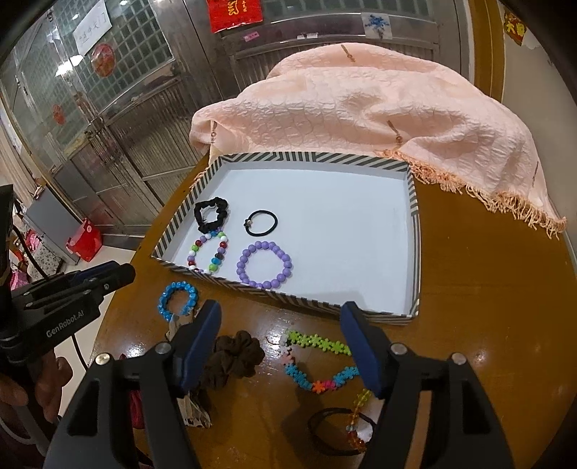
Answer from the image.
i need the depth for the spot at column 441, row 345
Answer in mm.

162 mm

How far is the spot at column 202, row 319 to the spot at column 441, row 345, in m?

0.22 m

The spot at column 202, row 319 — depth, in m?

0.09 m

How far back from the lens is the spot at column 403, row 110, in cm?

28 cm

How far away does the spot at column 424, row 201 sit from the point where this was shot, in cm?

27 cm

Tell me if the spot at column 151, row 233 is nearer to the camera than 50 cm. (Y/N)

Y

